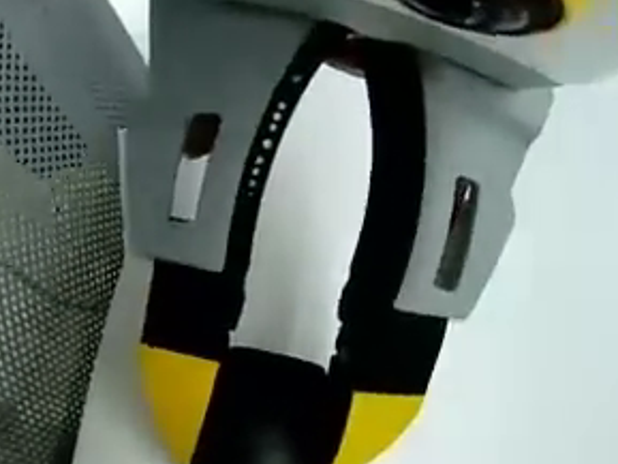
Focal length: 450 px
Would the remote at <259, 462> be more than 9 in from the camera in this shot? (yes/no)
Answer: No.
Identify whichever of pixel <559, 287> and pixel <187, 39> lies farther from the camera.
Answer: Pixel <559, 287>.
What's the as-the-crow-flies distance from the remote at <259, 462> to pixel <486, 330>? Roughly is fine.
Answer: 5 in.
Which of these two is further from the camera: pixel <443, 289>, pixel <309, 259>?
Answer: Pixel <309, 259>.
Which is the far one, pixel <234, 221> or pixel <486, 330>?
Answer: Pixel <486, 330>.
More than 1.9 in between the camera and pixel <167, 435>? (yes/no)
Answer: Yes.
